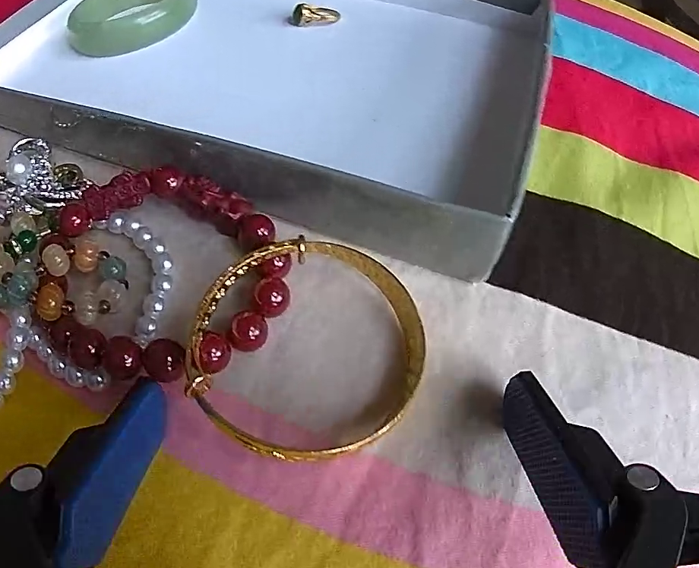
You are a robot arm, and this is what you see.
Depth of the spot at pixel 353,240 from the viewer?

about 14.4 cm

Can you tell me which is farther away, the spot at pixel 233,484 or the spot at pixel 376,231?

the spot at pixel 376,231

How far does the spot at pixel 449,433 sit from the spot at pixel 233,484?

about 5.7 cm

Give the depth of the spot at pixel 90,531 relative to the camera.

about 6.7 cm

